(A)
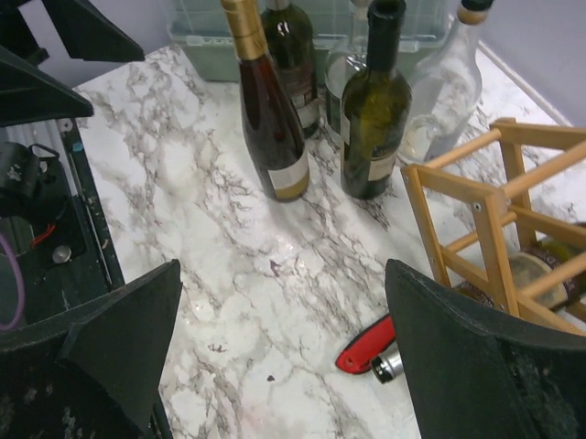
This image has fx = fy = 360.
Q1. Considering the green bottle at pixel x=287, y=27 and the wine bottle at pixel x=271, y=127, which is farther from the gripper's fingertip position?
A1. The green bottle.

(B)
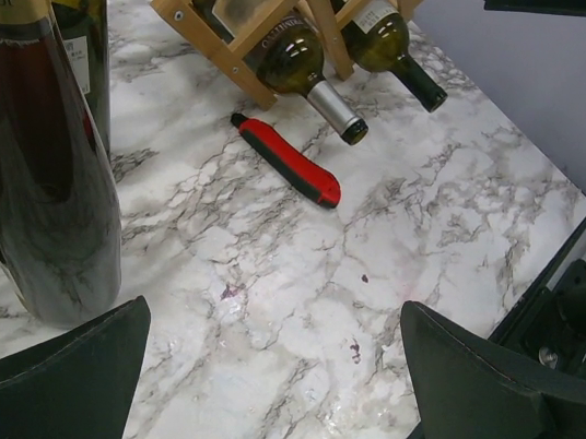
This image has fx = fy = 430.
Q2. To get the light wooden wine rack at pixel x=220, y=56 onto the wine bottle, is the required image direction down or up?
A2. Down.

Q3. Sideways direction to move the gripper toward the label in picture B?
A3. Left.

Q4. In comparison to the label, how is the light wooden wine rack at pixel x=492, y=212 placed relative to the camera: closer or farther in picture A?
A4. Closer.

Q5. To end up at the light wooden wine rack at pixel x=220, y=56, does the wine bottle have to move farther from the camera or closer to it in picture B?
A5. Farther.

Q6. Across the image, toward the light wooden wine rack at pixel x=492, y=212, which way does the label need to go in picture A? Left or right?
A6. Right.

